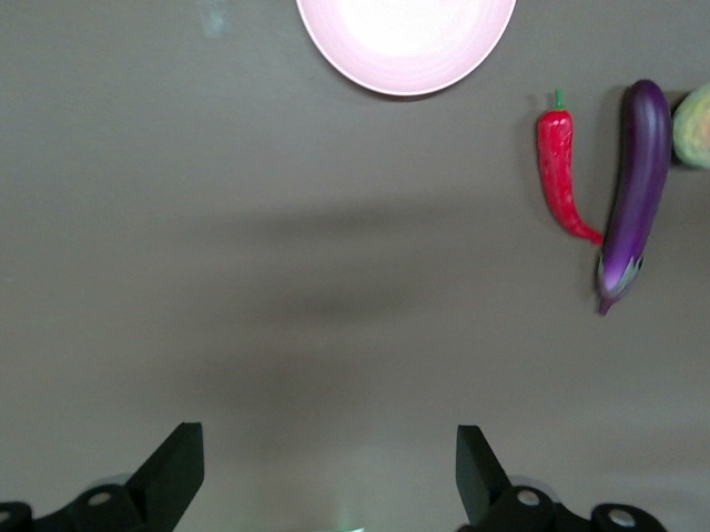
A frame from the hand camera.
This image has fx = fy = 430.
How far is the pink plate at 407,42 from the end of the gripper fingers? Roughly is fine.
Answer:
14in
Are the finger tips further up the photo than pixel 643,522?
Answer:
yes
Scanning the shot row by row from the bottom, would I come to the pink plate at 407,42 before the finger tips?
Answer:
no
